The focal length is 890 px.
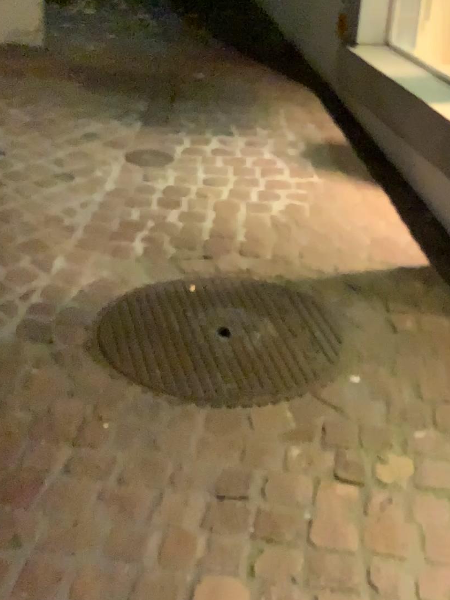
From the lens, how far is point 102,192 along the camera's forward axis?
3.23 meters

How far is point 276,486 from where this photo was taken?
186 cm

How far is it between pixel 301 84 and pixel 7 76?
1459 millimetres

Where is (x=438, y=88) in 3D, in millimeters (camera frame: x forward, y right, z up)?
(3324, 787, 776)

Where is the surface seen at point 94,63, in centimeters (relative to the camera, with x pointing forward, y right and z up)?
(465, -66, 119)

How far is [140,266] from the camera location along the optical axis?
2768mm

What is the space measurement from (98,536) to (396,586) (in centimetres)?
58

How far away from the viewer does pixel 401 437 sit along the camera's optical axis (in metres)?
2.02

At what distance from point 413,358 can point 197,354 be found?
570 millimetres

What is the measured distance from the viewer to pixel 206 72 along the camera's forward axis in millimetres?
4740

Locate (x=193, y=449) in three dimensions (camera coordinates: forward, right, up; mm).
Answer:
(1975, -70, -334)

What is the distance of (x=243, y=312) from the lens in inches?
100

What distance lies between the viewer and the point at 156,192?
10.7 feet

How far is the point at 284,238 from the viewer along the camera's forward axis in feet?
9.78

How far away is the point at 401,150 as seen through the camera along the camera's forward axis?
11.2ft
